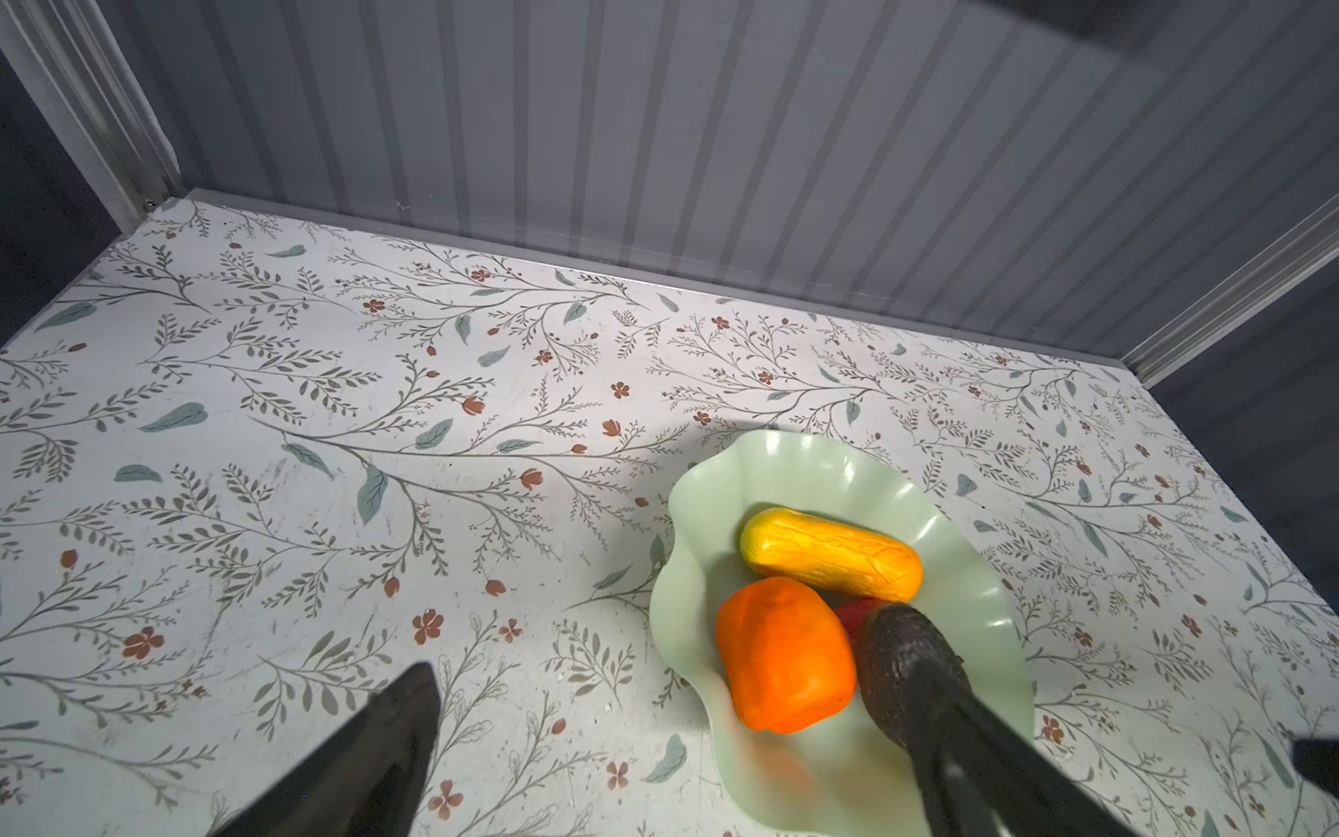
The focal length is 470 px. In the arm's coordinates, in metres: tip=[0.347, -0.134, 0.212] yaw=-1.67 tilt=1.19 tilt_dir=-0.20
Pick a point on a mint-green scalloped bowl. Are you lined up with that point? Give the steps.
Mint-green scalloped bowl: pixel (825, 780)
Going straight down, the gripper lands at: (576, 790)
Offset right in the picture ≈ 0.124 m
Offset up in the picture ≈ 0.002 m
Picture right, in the arm's axes = (cos(yaw), sin(yaw)) = (cos(-1.67), sin(-1.67)) = (-0.099, -0.995)
Picture up, in the arm's axes = (-sin(yaw), cos(yaw)) = (0.995, -0.099)
Move = offset right × picture right + offset up × picture up = 0.124 × (-0.099, -0.995) + 0.002 × (0.995, -0.099) = (-0.010, -0.124) m
Goal = tip + move = (0.347, -0.134) + (-0.010, -0.124) = (0.337, -0.258) m
Distance to move = √((-0.010)² + (-0.124)²) = 0.124 m
Lined up (within 0.02 m)? 0.124 ≥ 0.02, so no
